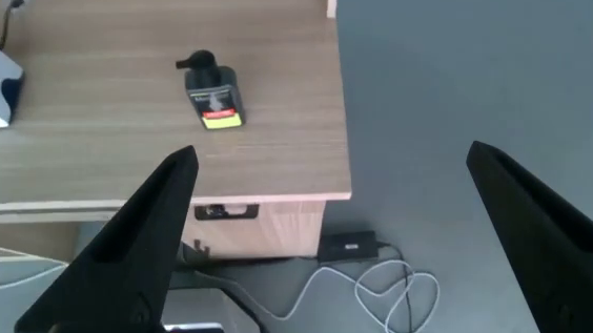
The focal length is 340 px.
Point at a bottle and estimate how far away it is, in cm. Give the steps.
Location: (212, 90)
Edges: (190, 99), (235, 82)
Size in the image = √((235 − 190)² + (99 − 82)²) = 48 px
Real size ≈ 6.2 cm
Distance = focal length × real size / size in the image = 340 × 6.2 / 48 = 43.9 cm
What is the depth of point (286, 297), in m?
1.106
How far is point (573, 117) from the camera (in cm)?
139.8
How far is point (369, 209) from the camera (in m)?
1.229
